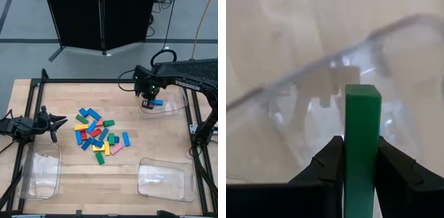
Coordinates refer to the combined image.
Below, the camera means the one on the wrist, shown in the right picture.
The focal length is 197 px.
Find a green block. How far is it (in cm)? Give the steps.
Pixel: (361, 121)
Edge pixels: (344, 150), (376, 151)
Apparent size = sqrt((376 - 344)^2 + (151 - 150)^2) = 32 px
Actual size: about 1.4 cm
Distance = focal length * actual size / apparent size = 197 * 1.4 / 32 = 8.6 cm
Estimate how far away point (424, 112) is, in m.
0.25
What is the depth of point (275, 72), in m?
0.21
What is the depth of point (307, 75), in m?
0.21
